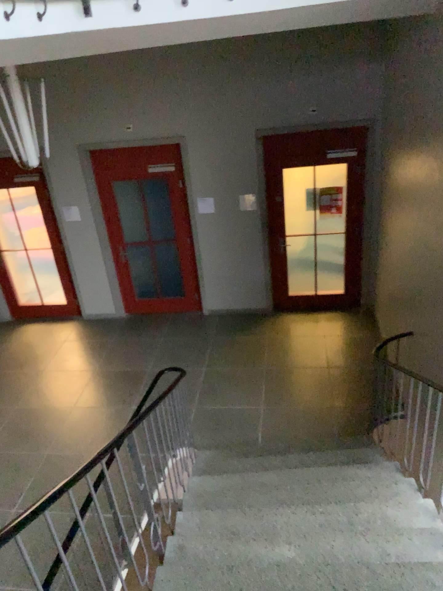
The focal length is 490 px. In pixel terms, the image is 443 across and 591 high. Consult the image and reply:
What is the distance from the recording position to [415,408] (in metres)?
4.42

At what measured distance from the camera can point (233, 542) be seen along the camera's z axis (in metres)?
2.75

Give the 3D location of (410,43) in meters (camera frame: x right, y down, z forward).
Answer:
(1.48, -1.91, 3.84)

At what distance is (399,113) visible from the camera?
4.16 meters

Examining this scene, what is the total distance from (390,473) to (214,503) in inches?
55.0

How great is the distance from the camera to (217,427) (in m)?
4.90

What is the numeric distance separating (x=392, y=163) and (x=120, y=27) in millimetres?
2657

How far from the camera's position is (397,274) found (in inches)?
186

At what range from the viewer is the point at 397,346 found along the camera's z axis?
481 cm

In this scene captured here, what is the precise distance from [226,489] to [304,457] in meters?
0.92

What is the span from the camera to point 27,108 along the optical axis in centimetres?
379

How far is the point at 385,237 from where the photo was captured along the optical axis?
4.71m

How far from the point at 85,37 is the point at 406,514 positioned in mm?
3449

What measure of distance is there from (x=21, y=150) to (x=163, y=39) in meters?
1.62

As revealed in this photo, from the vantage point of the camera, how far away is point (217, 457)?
4.26 m

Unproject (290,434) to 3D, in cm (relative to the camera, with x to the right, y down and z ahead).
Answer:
(67, 137, 468)

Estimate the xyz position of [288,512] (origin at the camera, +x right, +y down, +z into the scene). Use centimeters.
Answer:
(43, 141, 312)
